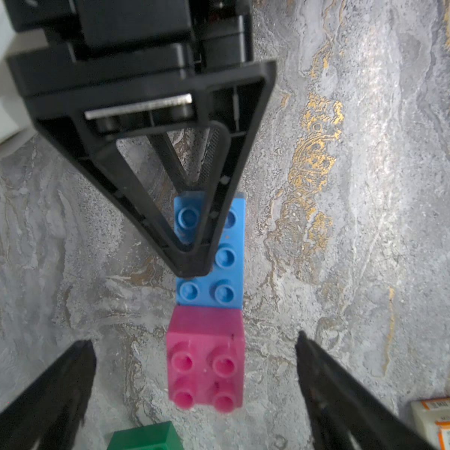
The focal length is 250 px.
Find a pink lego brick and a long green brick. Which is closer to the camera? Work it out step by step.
Pink lego brick: pixel (205, 335), depth ≈ 9.8 cm
Long green brick: pixel (155, 433), depth ≈ 22.6 cm
Comparison: 9.8 < 22.6
Closer: pink lego brick
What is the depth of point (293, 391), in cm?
20.6
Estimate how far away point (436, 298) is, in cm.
17.4
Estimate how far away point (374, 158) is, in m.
0.16
